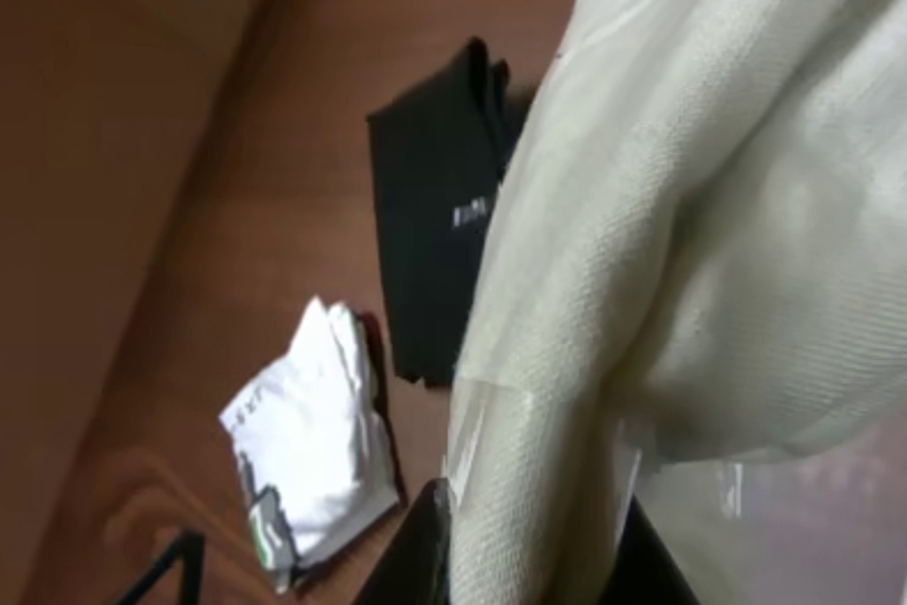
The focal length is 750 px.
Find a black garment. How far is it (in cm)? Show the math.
Position in the image: (444, 135)
Edges: (388, 327), (466, 44)
Size in the image = sqrt((466 - 388)**2 + (327 - 44)**2) = 294 px
Real size ~ 22.3 cm
Depth = focal length * real size / size in the image = 750 * 22.3 / 294 = 56.9 cm
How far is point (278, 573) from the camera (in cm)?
55.9
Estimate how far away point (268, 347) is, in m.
0.691
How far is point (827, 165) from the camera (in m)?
0.085
